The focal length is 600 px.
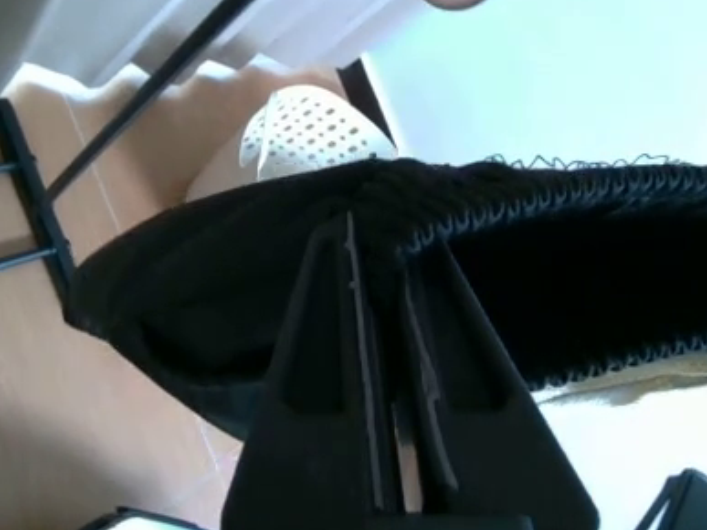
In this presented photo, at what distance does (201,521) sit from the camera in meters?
1.125

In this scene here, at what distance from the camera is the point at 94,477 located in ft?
3.328

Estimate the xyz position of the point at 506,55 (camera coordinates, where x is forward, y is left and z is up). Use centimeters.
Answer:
(149.6, -38.7, 52.6)

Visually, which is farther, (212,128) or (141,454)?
(212,128)

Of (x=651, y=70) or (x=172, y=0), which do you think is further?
(x=651, y=70)

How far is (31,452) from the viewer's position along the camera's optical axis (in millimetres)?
955

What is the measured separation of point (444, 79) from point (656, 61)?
20.06 inches

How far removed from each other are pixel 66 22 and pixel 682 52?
123.8 centimetres

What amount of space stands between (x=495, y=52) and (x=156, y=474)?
1.251 metres

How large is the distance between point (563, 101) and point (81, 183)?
3.678 ft

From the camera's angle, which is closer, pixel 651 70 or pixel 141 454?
pixel 141 454

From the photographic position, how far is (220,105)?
1463mm

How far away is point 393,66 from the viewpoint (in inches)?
66.06

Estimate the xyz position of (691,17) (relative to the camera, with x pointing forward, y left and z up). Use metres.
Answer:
(1.269, -0.717, 0.526)

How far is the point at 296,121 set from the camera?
1251 millimetres

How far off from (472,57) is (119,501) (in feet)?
4.267

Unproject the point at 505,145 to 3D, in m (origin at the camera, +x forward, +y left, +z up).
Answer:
(1.579, -0.402, 0.317)

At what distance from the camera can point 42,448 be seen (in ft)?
3.182

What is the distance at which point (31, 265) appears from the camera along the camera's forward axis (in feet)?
3.394

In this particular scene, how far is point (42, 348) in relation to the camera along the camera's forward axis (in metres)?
1.012

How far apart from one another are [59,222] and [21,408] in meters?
0.346
